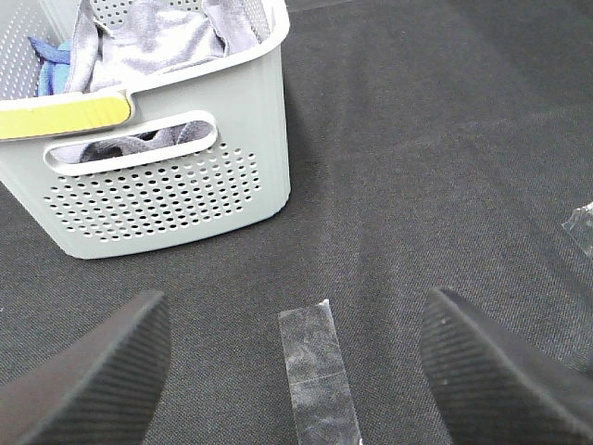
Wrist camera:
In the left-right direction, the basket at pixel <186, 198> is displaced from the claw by 8.8 cm left.
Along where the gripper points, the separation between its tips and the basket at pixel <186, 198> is 26.6 cm.
